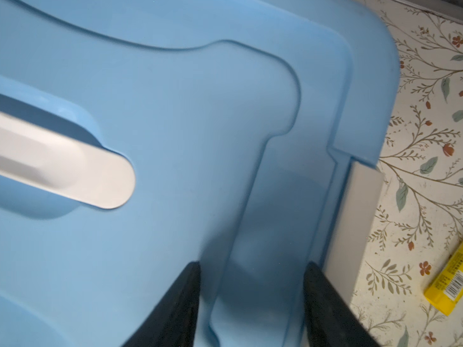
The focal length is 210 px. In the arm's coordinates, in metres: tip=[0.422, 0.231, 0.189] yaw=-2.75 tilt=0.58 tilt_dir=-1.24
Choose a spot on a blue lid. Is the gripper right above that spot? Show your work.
Blue lid: at (227, 75)
Spot straight below the gripper: (250, 274)
Error right in the image: about -0.010 m
Error up in the image: about 0.085 m
Image right, in the arm's axes = (cos(yaw), sin(yaw)) = (cos(-2.75), sin(-2.75)) = (-0.924, -0.382)
Image up, in the arm's axes = (-sin(yaw), cos(yaw)) = (0.382, -0.924)
Move = error right * image right + error up * image up = -0.010 * (-0.924, -0.382) + 0.085 * (0.382, -0.924) = (0.042, -0.075) m
Goal = tip + move = (0.422, 0.231) + (0.042, -0.075) = (0.464, 0.156) m
Distance to move = sqrt(0.042^2 + (-0.075)^2) = 0.086 m
Lined up (within 0.02 m)? 0.086 >= 0.02, so no
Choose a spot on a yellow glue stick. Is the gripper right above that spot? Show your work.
Yellow glue stick: at (444, 293)
Spot straight below the gripper: (250, 274)
Error right in the image: about 0.235 m
Error up in the image: about -0.089 m
Image right, in the arm's axes = (cos(yaw), sin(yaw)) = (cos(-2.75), sin(-2.75)) = (-0.924, -0.382)
Image up, in the arm's axes = (-sin(yaw), cos(yaw)) = (0.382, -0.924)
Move = error right * image right + error up * image up = 0.235 * (-0.924, -0.382) + (-0.089) * (0.382, -0.924) = (-0.251, -0.008) m
Goal = tip + move = (0.422, 0.231) + (-0.251, -0.008) = (0.171, 0.223) m
Distance to move = sqrt((-0.251)^2 + (-0.008)^2) = 0.251 m
Lined up (within 0.02 m)? 0.251 >= 0.02, so no
